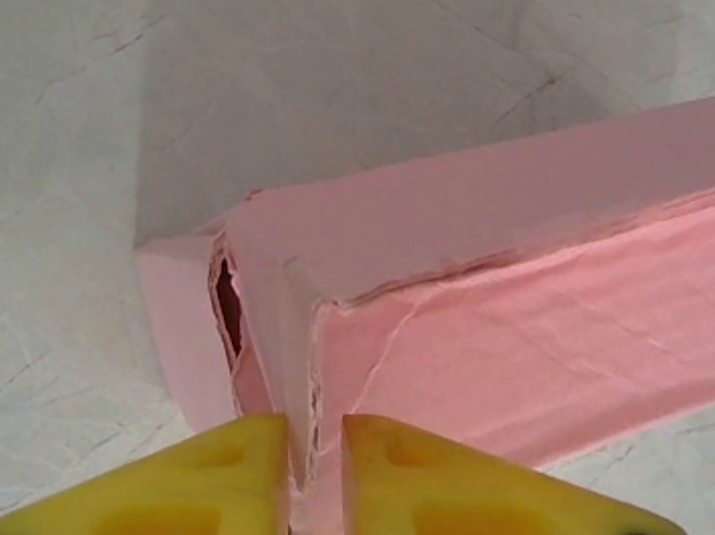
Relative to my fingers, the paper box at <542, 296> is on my right.
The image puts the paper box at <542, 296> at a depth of twelve centimetres.
